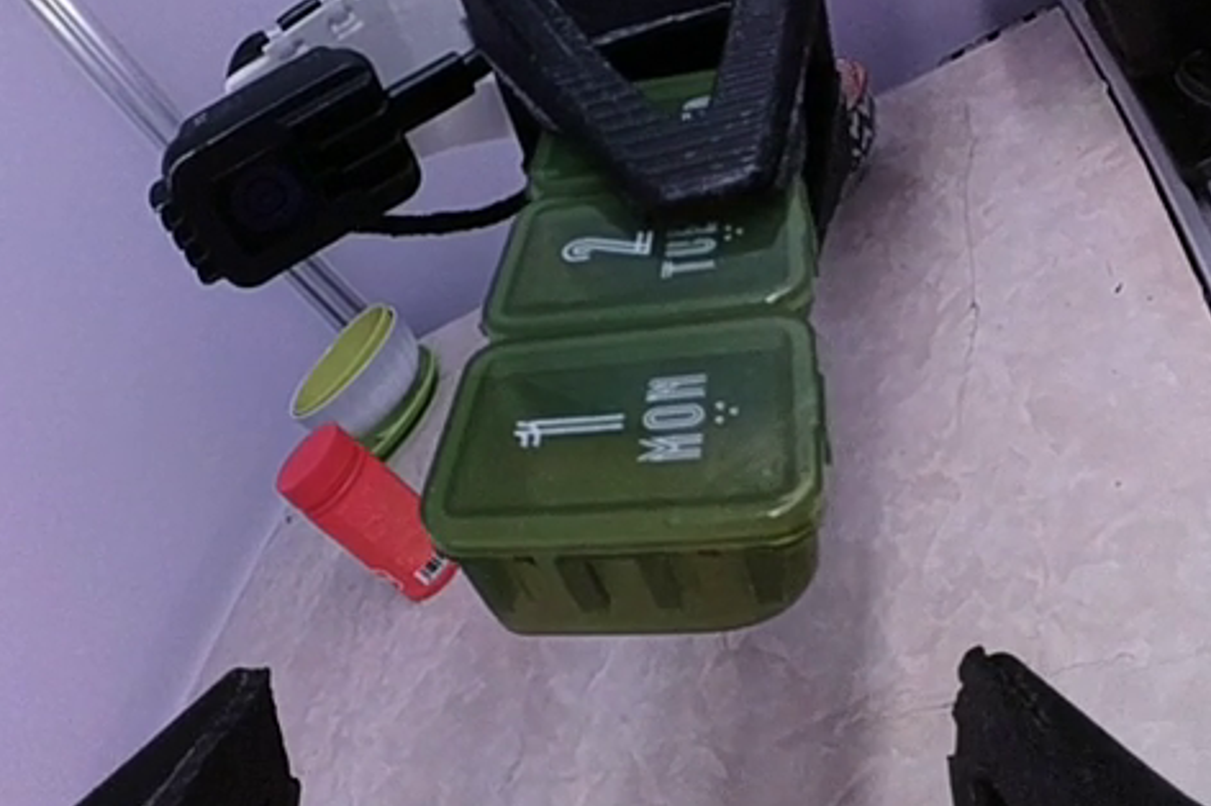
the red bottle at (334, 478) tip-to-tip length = 11.4 centimetres
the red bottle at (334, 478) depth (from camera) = 46.1 centimetres
